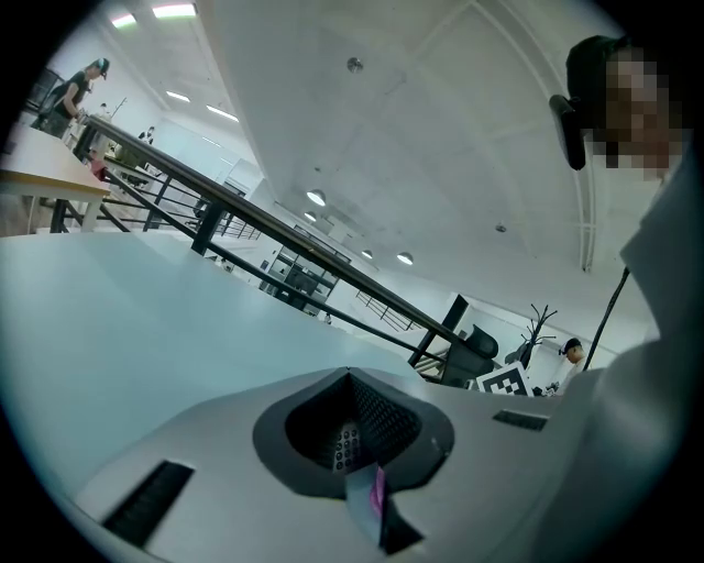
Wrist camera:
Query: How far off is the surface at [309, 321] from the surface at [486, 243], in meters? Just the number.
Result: 4.50
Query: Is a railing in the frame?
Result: Yes
